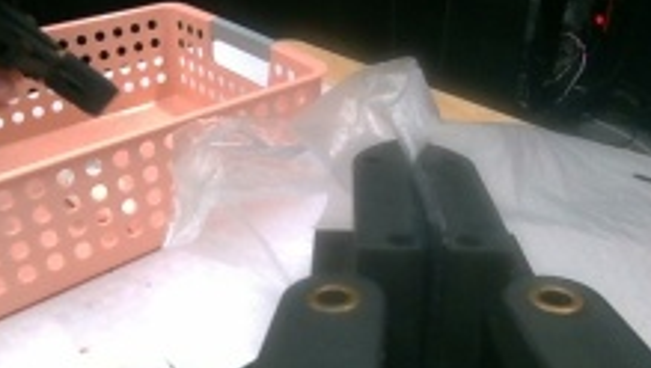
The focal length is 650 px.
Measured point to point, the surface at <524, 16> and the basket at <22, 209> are 167.7 centimetres apart.
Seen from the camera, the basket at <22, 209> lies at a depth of 32.0 centimetres.
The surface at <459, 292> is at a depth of 7.8 centimetres.
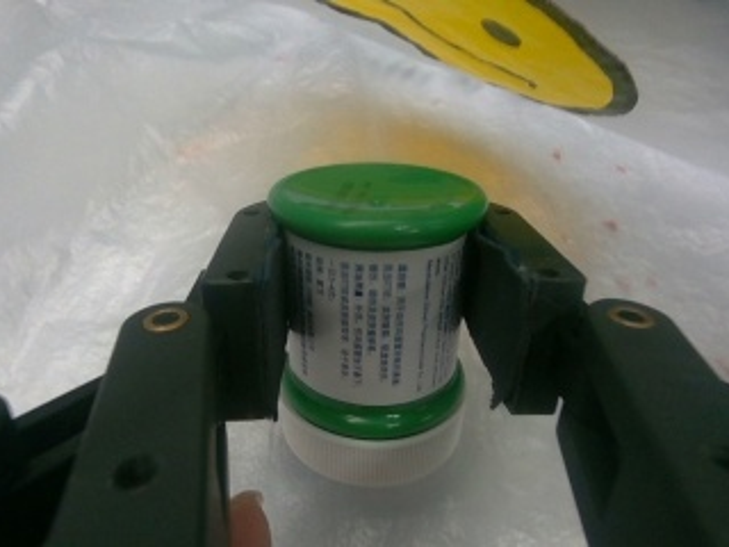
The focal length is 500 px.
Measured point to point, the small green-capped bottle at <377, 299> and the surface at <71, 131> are 14.0 centimetres apart.
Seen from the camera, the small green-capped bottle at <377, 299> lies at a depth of 7.9 centimetres.
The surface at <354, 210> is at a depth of 7.8 centimetres.
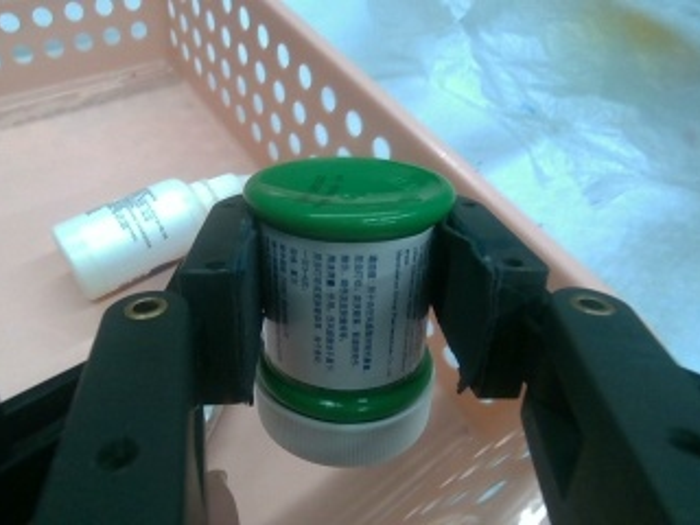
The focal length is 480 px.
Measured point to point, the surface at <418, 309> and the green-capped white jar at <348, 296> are 1.7 centimetres apart.
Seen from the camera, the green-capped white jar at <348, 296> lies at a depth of 8.8 centimetres.
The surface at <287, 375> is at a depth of 9.9 centimetres.
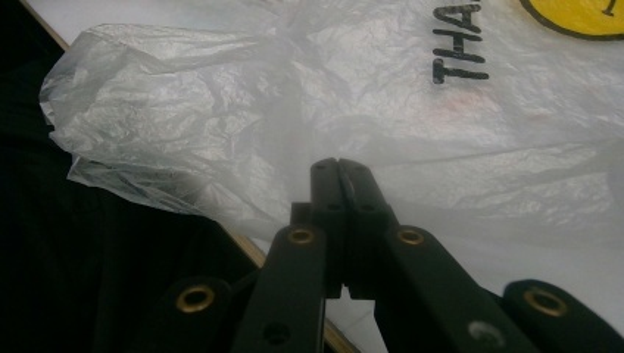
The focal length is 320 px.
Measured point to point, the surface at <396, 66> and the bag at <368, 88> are 2.2 centimetres apart.
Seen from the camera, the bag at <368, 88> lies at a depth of 16.4 centimetres.
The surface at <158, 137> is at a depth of 13.8 centimetres.
